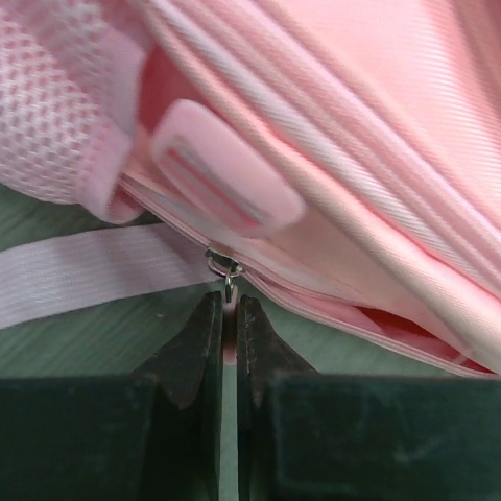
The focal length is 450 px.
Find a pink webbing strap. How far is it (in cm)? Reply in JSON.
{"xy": [49, 277], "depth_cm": 15.7}
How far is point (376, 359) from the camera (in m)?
0.177
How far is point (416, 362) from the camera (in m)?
0.182
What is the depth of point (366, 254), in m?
0.099
